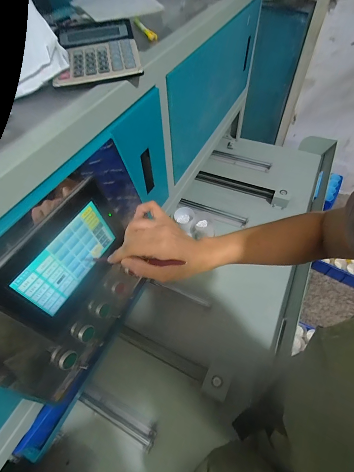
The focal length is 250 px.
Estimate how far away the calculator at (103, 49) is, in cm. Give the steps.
Endpoints: (52, 82), (143, 69)
Real size ≈ 15.8 cm
Apparent size = √((143 - 52)² + (82 - 69)²) = 92 px
Distance from the camera = focal length × real size / apparent size = 250 × 15.8 / 92 = 42.9 cm
